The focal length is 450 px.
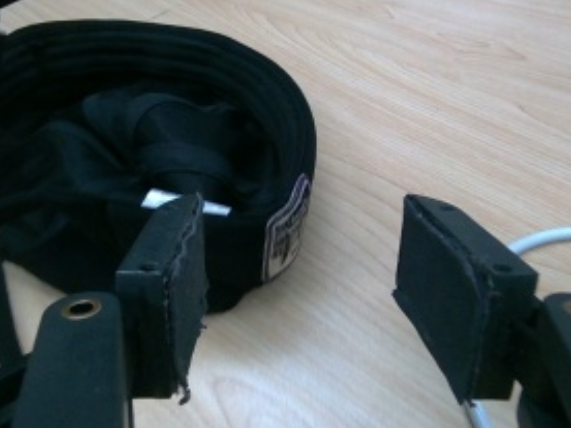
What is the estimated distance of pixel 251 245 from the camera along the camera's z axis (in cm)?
16.8

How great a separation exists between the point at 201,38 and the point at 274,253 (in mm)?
155

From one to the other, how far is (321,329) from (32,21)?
1.231 feet

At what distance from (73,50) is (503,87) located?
0.262 metres

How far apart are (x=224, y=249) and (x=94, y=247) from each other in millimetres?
71

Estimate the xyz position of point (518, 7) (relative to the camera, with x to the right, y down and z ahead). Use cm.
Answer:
(17.4, -15.5, 33.8)

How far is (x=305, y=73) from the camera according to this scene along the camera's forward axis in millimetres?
302

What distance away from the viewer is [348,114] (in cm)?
27.2

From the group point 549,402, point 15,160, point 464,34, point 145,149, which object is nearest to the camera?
point 549,402

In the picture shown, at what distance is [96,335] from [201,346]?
0.428 feet

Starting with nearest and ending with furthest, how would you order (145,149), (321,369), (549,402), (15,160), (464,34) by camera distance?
(549,402), (321,369), (145,149), (15,160), (464,34)

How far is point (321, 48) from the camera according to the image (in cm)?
31.9

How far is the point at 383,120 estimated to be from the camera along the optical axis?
26.6 cm

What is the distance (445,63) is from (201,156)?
186mm

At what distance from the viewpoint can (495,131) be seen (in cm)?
25.4

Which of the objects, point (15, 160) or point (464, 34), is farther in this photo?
point (464, 34)

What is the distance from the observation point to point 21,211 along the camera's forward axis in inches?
7.85

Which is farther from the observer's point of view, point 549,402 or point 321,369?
point 321,369

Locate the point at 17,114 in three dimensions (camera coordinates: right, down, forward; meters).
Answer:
(-0.160, -0.059, 0.258)

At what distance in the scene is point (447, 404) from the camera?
166mm

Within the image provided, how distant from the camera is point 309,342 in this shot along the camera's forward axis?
184mm

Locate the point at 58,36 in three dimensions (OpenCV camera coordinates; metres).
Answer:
(-0.136, -0.107, 0.259)

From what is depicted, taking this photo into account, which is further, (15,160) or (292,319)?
(15,160)
